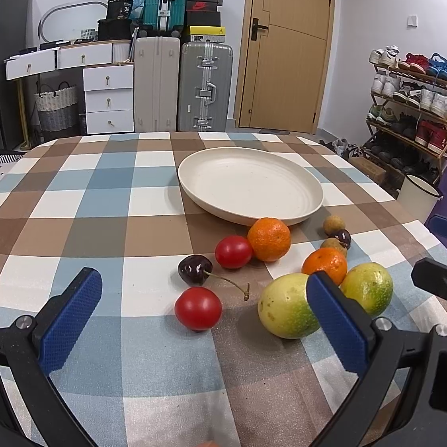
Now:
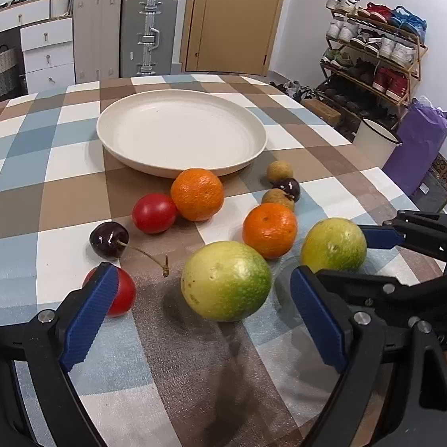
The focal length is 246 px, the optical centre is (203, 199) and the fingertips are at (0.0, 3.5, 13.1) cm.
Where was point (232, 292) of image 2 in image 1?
[302, 310]
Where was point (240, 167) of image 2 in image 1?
[301, 220]
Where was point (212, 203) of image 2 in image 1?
[282, 247]
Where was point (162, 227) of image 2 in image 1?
[240, 263]
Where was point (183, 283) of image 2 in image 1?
[261, 305]
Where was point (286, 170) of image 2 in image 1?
[340, 223]
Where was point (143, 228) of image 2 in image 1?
[223, 263]
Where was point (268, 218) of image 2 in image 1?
[321, 256]
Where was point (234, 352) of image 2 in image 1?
[294, 367]
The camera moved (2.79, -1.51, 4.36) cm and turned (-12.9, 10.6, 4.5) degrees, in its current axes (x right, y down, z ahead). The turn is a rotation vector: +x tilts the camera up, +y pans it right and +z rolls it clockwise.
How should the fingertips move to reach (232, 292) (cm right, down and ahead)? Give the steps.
Same point in image 1: (302, 310)
Lens distortion: too large to triangulate
Depth ≈ 12.2 cm
Right of the camera ≈ 1.6 cm
Down from the camera ≈ 4.9 cm
From the fingertips = (right, down, depth) - fingertips = (1.6, 4.9, 12.2) - (0.0, 3.5, 13.1) = (1.6, 1.4, -0.9) cm
Would closing now pinch that exact spot? maybe
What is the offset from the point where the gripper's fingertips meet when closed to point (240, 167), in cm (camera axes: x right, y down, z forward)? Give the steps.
Same point in image 1: (301, 220)
Lens distortion: too large to triangulate
Depth ≈ 25.2 cm
Right of the camera = (x - centre x) · depth / focal length = (240 - 203) · 25.2 / 246 = 3.8 cm
Down from the camera = (y - centre y) · depth / focal length = (167 - 199) · 25.2 / 246 = -3.3 cm
From the fingertips = (right, down, depth) - fingertips = (3.8, -3.3, 25.2) - (0.0, 3.5, 13.1) = (3.8, -6.8, 12.1) cm
Would closing now pinch that exact spot? no
